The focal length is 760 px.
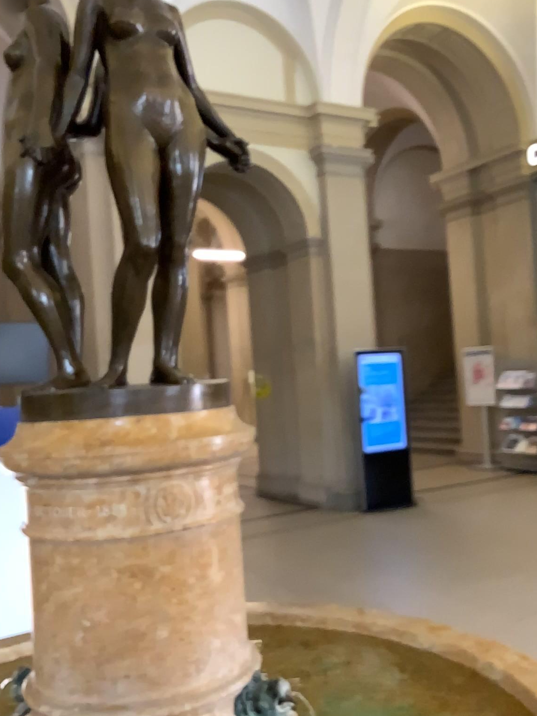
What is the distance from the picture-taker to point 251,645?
5.40ft

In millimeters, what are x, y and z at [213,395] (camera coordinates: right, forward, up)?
(-111, 1528, -75)

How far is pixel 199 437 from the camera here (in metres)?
1.46

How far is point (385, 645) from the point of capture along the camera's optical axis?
7.37 ft

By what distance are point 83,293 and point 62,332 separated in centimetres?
10

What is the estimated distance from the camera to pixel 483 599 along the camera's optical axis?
4.73 meters

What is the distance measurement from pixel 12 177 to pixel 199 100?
1.39ft

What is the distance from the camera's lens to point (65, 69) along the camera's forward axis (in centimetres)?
153

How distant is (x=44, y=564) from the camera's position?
1.50 m

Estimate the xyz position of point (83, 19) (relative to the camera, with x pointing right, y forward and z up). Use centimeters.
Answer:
(-37, 153, 68)

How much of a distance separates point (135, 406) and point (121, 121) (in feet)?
1.81

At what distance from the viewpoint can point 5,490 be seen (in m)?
4.65

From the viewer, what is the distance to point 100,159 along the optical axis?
1501mm

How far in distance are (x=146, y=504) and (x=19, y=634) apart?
138cm

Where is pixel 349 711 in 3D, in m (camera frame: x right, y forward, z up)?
(0.21, 1.93, -0.91)

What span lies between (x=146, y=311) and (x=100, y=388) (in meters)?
0.18

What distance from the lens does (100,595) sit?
4.73ft
